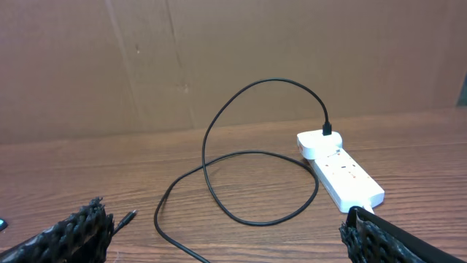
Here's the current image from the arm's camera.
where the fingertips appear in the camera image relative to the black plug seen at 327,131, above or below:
below
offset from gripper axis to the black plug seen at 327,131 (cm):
right: 17, then down: 10
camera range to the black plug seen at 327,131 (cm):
41
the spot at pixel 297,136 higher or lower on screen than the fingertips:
higher
